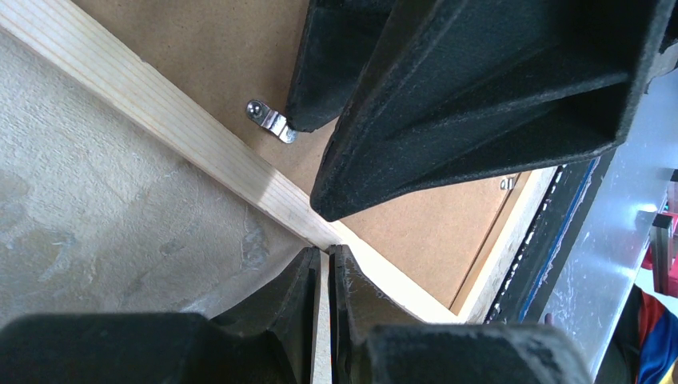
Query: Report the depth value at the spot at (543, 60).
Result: 7.1 centimetres
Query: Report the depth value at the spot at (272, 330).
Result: 6.0 centimetres
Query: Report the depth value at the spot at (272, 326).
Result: 6.5 centimetres
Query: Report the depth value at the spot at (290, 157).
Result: 13.6 centimetres
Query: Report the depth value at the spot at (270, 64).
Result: 12.3 centimetres
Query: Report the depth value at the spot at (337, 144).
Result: 8.4 centimetres
